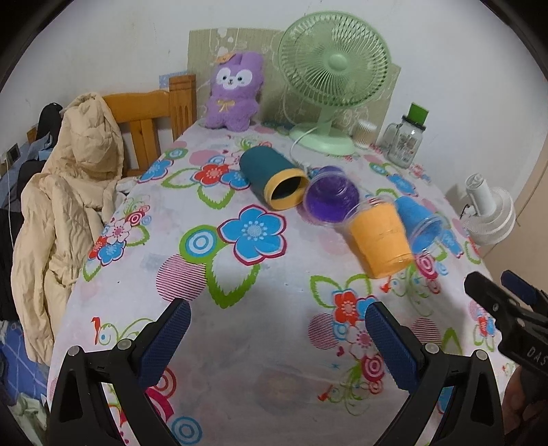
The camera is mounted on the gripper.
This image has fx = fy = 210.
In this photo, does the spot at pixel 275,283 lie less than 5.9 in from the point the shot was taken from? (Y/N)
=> N
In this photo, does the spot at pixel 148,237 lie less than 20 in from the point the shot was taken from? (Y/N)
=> Y
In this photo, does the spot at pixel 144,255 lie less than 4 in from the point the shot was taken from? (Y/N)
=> N
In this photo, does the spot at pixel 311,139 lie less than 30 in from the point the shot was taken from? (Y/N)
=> Y
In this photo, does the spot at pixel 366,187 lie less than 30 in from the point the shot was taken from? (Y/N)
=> Y
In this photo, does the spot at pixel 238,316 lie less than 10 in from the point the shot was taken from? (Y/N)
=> Y
